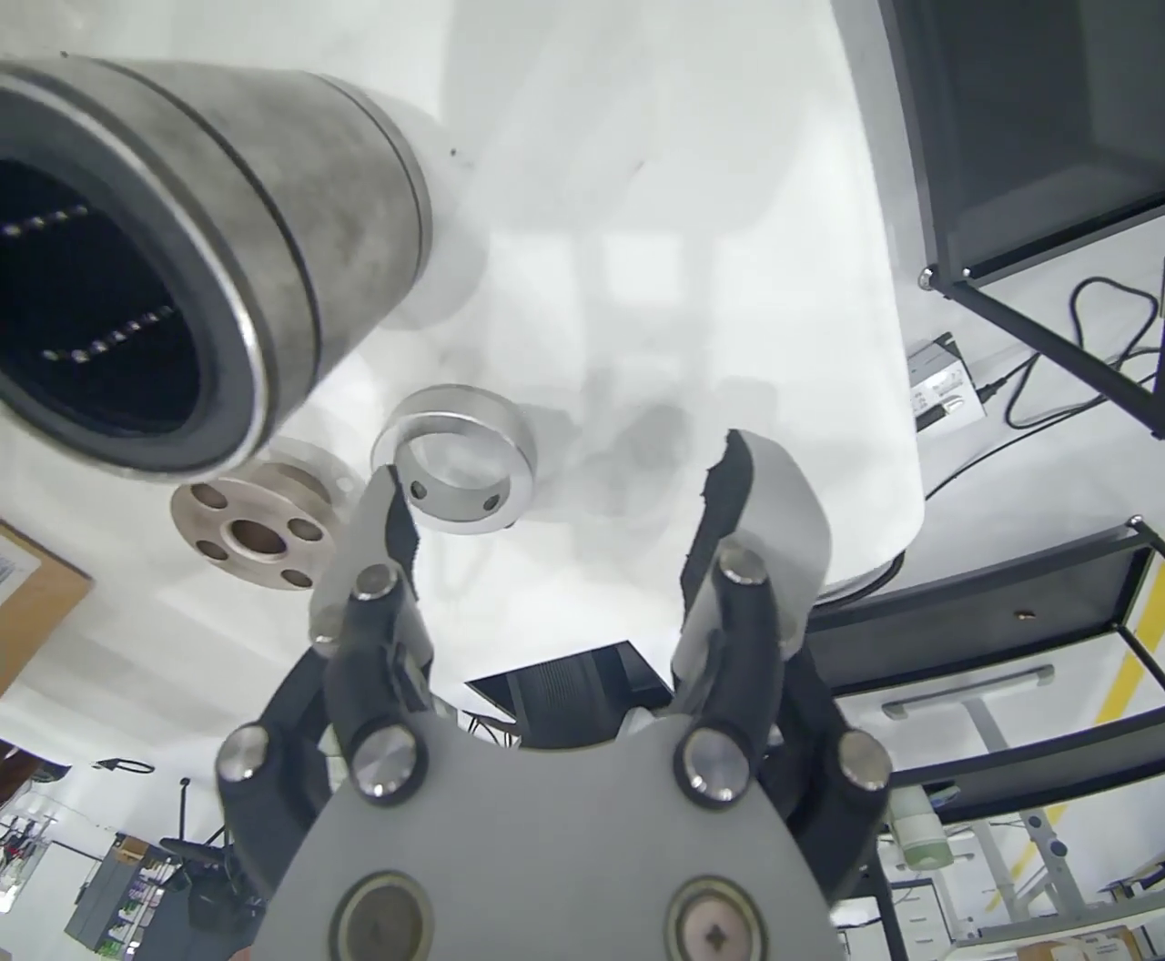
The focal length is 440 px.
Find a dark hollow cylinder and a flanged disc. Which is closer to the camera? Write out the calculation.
Dark hollow cylinder: at (301, 208), depth ≈ 5.5 cm
Flanged disc: at (248, 539), depth ≈ 14.9 cm
Compare the depths: 5.5 < 14.9
Answer: dark hollow cylinder
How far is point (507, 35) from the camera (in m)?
0.08
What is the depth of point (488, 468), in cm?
14.5
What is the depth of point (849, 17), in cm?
46.5
